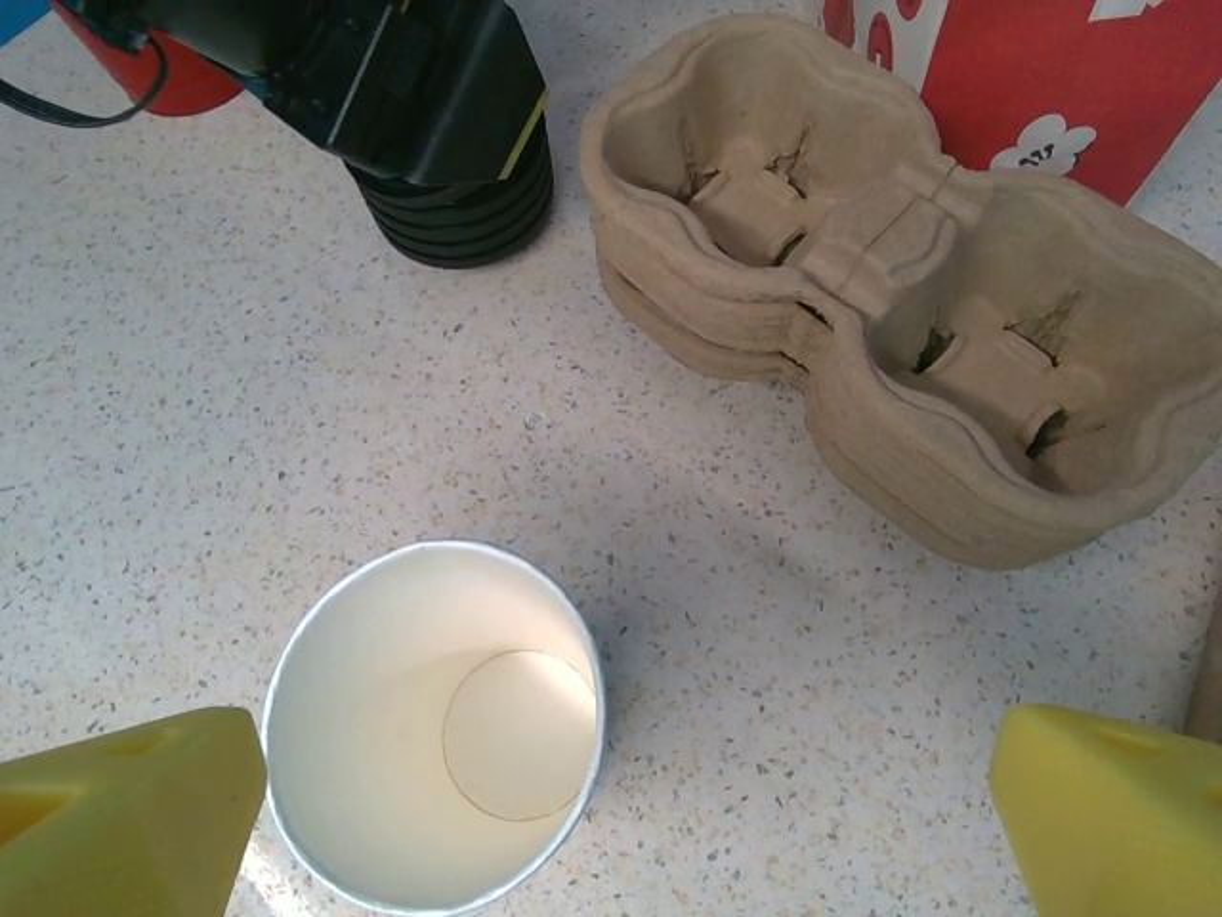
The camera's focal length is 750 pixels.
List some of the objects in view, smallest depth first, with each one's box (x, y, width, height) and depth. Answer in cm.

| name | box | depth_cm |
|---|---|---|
| red patterned box | [808, 0, 414, 204] | 26.5 |
| white paper cup | [262, 543, 343, 372] | 28.5 |

